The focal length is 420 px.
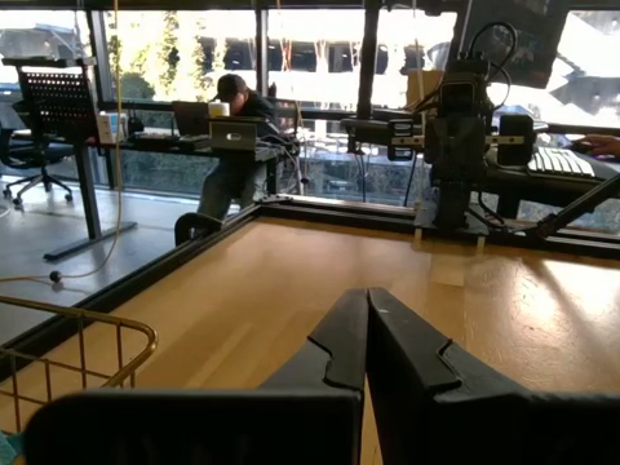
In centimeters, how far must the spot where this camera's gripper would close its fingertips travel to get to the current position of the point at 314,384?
5.1

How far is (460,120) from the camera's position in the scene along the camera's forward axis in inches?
21.17

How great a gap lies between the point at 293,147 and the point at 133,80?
1771 mm

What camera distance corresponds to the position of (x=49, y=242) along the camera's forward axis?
2.897 meters

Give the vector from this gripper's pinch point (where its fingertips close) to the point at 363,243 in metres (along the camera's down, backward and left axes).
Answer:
(-0.002, -0.586, -0.075)

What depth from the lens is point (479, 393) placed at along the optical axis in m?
0.056

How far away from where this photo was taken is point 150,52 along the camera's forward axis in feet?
10.844

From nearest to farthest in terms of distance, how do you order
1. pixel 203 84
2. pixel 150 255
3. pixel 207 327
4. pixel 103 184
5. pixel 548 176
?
pixel 207 327
pixel 548 176
pixel 150 255
pixel 203 84
pixel 103 184

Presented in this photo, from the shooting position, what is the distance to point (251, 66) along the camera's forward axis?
10.348ft

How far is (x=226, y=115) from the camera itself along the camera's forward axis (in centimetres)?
216.9

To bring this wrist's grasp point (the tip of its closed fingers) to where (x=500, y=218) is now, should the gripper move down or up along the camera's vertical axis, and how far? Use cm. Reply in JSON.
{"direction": "up", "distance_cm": 4.4}

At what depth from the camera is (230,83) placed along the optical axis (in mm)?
2125

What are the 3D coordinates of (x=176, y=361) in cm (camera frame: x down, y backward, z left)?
(11.7, -38.5, 12.2)

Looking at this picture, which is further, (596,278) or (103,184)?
(103,184)

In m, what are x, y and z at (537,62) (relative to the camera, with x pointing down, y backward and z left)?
(-0.535, -1.279, -0.718)

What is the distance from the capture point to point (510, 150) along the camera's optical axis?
0.553m

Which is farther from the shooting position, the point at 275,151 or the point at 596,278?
the point at 275,151

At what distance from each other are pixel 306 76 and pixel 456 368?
3248 millimetres

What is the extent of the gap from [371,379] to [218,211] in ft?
7.940

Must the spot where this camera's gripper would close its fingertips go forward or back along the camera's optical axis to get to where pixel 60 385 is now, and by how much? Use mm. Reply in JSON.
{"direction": "forward", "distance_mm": 242}

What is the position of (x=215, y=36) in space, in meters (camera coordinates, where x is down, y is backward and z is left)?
(-1.459, -3.152, 0.705)

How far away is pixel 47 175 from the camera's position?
3875 millimetres

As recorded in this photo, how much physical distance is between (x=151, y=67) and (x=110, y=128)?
4.072 ft

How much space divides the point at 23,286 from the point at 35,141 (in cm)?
82.3

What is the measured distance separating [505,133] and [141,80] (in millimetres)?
3434

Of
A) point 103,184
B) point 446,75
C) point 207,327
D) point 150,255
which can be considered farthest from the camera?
point 103,184

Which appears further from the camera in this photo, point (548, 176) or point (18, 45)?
point (18, 45)
